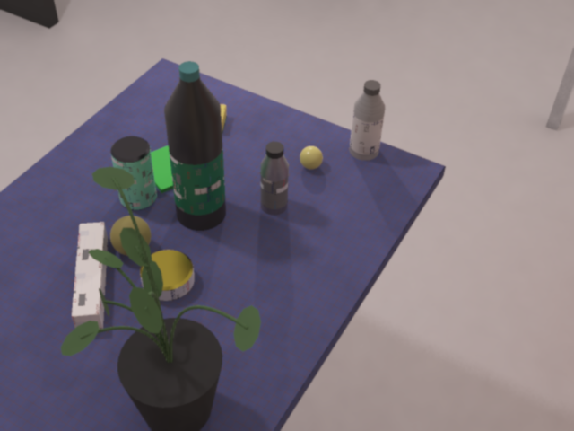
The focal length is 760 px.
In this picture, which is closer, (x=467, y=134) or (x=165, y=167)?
(x=165, y=167)

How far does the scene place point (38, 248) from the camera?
128.5cm

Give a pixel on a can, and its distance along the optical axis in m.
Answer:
[173,273], 1.209 m

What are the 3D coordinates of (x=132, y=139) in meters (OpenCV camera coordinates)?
(-0.264, -0.129, 1.297)

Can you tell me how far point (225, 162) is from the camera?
1.441 metres

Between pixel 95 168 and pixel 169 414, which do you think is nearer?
pixel 169 414

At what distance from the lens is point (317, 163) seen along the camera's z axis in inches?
55.55

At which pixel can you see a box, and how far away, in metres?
(89, 276), 1.195 metres

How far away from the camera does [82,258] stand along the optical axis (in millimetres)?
1220

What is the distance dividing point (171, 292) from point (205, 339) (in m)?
0.197

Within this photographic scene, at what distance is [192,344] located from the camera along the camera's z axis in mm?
1014

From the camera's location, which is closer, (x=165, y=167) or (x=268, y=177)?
(x=268, y=177)

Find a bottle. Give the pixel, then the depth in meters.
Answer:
(367, 122), 1.388 meters

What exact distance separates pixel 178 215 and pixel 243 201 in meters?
0.124

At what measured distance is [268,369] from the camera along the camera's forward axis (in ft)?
3.714

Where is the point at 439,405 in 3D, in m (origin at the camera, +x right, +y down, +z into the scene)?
(0.405, 0.503, 2.015)

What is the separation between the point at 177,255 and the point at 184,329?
0.749 feet

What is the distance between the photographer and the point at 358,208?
1.366 m

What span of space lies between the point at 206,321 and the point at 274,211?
253 mm

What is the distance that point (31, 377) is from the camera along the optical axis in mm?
1114
